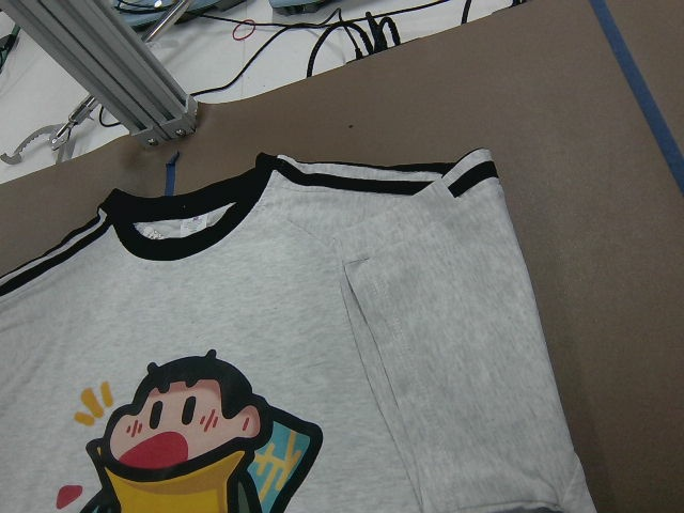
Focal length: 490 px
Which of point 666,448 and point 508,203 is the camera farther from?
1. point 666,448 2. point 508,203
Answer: 2. point 508,203
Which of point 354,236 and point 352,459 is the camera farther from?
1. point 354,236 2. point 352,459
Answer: 1. point 354,236
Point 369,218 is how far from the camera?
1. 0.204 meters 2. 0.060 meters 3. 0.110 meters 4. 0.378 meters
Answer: 4. 0.378 meters
